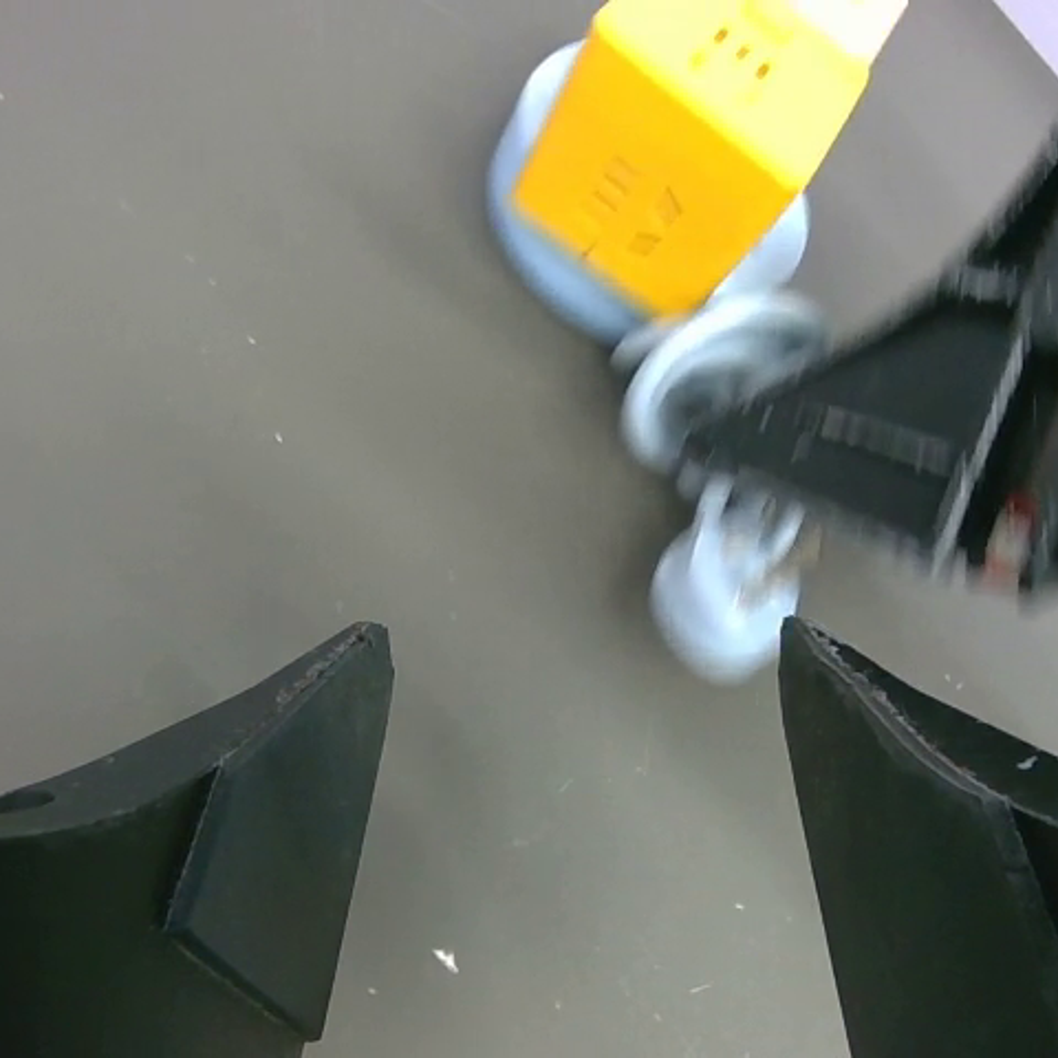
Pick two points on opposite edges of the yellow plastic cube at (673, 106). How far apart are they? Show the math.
Real span ≈ 5.8 cm
Opposite edges: (578, 60), (812, 174)
Apparent span = √((812 − 578)² + (174 − 60)²) = 260 px
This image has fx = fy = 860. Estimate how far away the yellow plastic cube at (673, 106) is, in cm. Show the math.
Depth = focal length × real span ÷ apparent span = 860 × 5.8 ÷ 260 = 19.2 cm
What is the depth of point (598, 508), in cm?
24.8
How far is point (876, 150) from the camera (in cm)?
36.8
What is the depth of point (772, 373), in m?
0.238
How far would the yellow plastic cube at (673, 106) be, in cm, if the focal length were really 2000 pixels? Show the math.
Depth = focal length × real span ÷ apparent span = 2000 × 5.8 ÷ 260 = 44.6 cm
